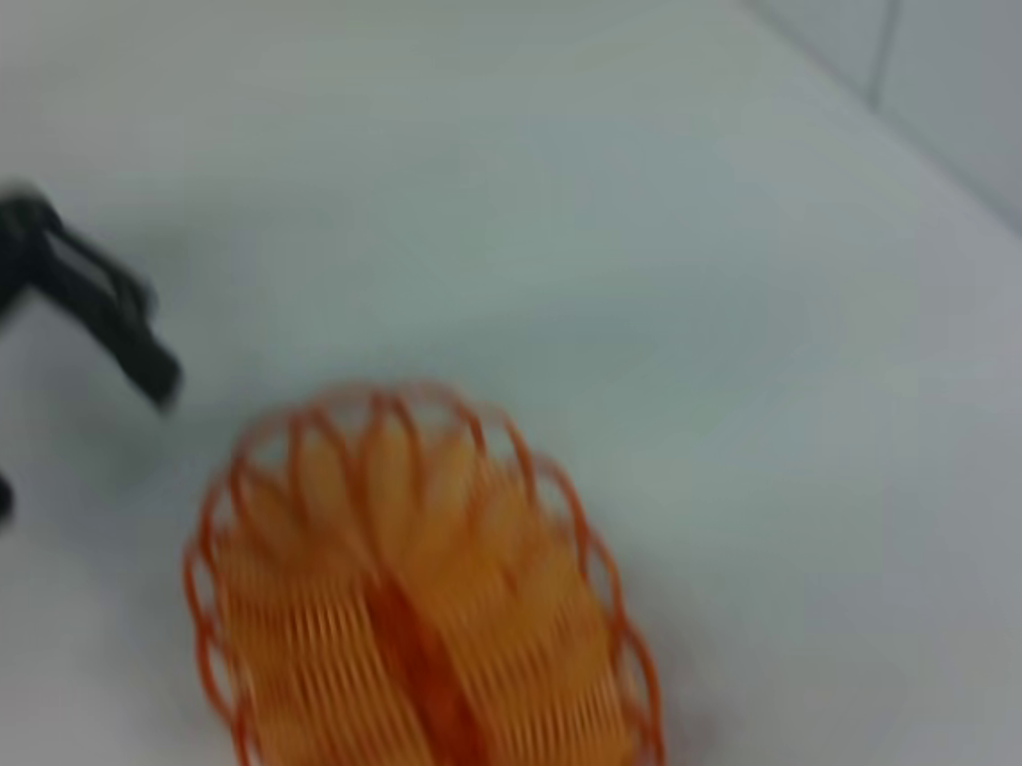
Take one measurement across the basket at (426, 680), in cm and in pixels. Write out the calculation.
Actual span ≈ 14.0 cm
Edges: (220, 715), (613, 561)
Apparent span = √((613 - 220)² + (715 - 561)²) = 422 px
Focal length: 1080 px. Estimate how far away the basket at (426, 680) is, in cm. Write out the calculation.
Distance from the camera = focal length · actual span / apparent span = 1080 · 14.0 / 422 = 35.8 cm
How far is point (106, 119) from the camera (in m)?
0.571
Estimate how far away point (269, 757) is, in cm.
30.7
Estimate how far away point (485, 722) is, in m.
0.326
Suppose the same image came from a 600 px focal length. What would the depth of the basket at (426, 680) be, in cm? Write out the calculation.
Distance from the camera = focal length · actual span / apparent span = 600 · 14.0 / 422 = 19.9 cm
